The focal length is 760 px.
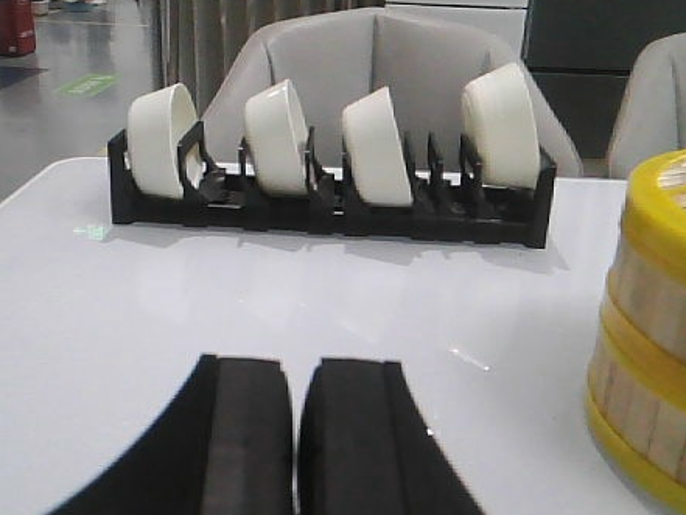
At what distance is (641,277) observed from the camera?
39.1 centimetres

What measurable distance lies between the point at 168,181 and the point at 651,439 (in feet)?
1.50

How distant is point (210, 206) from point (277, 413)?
0.61 metres

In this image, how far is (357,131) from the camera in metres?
0.68

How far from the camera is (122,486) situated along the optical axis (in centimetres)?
8.1

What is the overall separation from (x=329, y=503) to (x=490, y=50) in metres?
1.00

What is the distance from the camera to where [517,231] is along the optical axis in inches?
27.55

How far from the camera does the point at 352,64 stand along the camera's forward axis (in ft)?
3.41

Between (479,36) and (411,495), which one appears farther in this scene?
(479,36)

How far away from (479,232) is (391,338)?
0.661 feet

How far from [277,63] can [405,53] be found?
0.572ft

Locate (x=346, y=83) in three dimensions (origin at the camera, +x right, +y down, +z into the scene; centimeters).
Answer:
(0.4, -23.7, 103.6)

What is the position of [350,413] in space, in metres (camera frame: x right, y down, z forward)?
(0.001, 0.020, 0.101)

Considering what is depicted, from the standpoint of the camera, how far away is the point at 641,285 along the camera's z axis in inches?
15.41

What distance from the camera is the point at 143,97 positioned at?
0.71m

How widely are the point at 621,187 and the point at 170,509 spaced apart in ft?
2.89

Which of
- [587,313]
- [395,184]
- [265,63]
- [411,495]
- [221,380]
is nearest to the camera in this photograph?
[411,495]

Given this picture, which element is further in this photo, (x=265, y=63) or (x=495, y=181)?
(x=265, y=63)

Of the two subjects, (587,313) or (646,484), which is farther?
(587,313)

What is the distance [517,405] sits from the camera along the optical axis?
0.47 m

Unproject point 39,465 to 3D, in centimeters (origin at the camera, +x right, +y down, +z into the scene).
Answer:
(-15.8, 10.8, 39.3)

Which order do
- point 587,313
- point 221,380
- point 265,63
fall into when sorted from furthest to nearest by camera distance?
point 265,63
point 587,313
point 221,380

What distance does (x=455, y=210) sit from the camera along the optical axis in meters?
0.72
